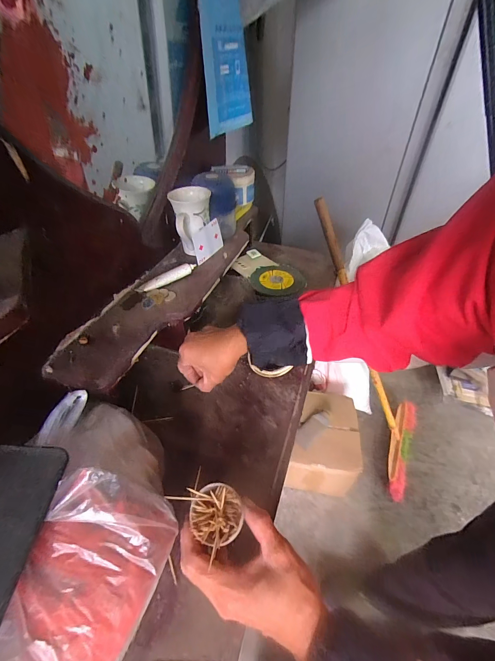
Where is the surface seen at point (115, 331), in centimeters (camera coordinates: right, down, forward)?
(-18.8, 0.1, 41.7)

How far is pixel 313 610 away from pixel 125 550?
16.5 centimetres

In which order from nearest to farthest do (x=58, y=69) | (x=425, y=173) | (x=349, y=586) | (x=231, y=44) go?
(x=58, y=69), (x=231, y=44), (x=349, y=586), (x=425, y=173)

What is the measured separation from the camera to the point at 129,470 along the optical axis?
309 mm

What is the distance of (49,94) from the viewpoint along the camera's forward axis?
1.027 ft

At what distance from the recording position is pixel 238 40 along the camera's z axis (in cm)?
60.1

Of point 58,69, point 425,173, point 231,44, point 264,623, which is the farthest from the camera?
point 425,173

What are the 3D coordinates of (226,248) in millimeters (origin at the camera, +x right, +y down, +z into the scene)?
(-44, -170, 606)

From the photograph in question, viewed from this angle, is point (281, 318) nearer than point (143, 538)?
No

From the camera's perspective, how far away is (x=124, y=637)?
22.5cm

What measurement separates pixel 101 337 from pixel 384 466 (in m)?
1.084

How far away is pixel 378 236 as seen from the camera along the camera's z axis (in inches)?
39.46

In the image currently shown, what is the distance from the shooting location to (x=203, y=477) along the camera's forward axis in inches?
14.83

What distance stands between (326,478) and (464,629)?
410mm

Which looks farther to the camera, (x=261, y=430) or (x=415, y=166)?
(x=415, y=166)

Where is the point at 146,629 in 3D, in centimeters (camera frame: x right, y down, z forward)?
(-9.5, 28.2, 27.6)

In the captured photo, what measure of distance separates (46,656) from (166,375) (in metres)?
0.326

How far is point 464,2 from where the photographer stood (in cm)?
71.8

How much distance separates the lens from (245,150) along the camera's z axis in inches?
55.31

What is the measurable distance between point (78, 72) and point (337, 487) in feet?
3.724

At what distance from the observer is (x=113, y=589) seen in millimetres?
231

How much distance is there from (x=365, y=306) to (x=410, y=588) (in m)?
0.789
